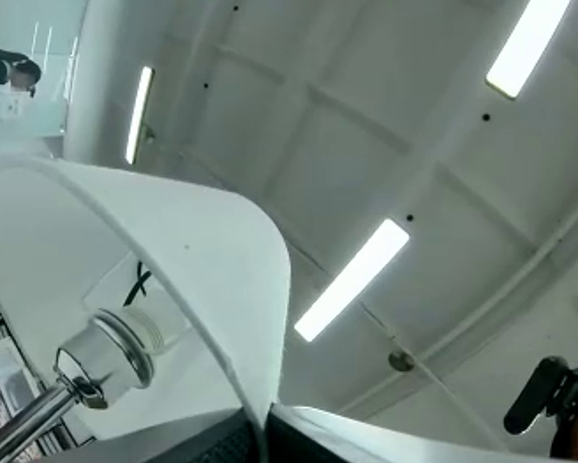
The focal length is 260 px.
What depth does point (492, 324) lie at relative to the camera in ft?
6.480

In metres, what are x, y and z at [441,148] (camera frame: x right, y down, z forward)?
(1.297, -0.729, 2.149)

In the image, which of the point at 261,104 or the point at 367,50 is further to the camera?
the point at 261,104

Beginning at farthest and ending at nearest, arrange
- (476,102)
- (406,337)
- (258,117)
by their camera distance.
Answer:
1. (258,117)
2. (406,337)
3. (476,102)

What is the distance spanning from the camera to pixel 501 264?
1.972m

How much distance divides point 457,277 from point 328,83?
218.9cm

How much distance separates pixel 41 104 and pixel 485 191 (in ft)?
16.283

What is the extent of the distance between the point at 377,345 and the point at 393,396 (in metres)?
0.614

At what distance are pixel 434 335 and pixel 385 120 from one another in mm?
2060

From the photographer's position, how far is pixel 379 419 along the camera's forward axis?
8.523 feet

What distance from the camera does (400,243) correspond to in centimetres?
162.1

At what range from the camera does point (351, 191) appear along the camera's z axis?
8.643ft

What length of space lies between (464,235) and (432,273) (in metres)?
0.443

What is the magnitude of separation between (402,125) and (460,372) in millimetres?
2341

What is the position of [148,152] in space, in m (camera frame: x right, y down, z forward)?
(-2.191, -1.328, 3.891)

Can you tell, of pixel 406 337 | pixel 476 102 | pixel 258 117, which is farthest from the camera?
pixel 258 117

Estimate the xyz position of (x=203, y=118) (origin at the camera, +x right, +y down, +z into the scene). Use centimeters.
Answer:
(-112.4, -156.3, 343.9)

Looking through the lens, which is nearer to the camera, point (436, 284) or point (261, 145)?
point (436, 284)

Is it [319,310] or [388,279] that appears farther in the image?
[388,279]

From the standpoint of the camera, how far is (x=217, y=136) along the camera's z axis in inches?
132.78

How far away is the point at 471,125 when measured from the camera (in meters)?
1.988

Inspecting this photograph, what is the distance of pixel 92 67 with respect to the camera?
2809 mm

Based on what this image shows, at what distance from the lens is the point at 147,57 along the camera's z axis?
3312mm
